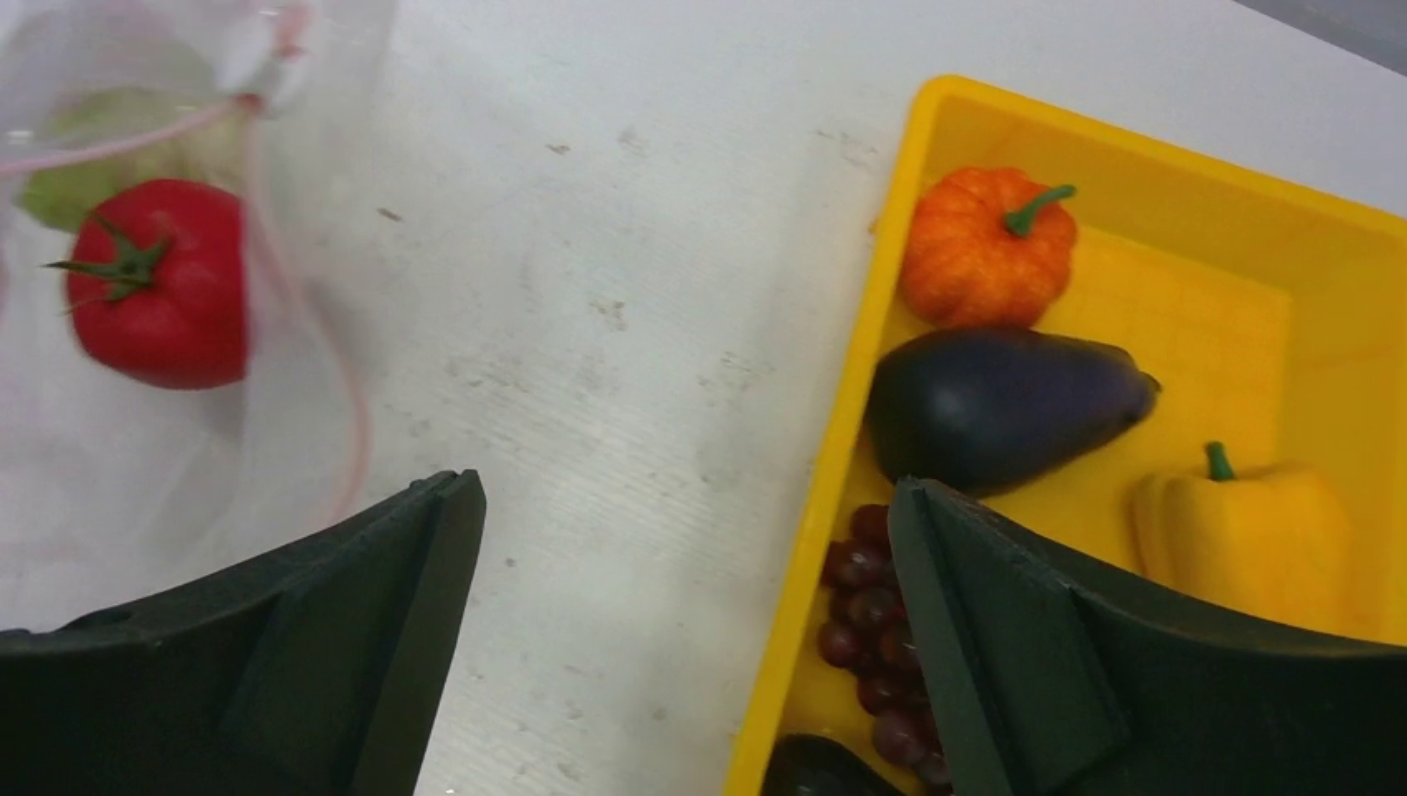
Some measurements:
Find the true width of the red toy tomato at [153, 281]. Tell me briefly.
Answer:
Approximately 6.5 centimetres.
Now determine: the yellow pepper or the yellow tray, which is farther from the camera? Answer in a sentence.
Answer:
The yellow tray is the more distant one.
camera to the red toy tomato at [153, 281] distance pls
Tell me briefly.
Answer:
Depth: 25.5 centimetres.
Compute the depth of the purple eggplant at [999, 402] in camera coordinates. Tell me briefly.
Answer:
28.2 centimetres or so.
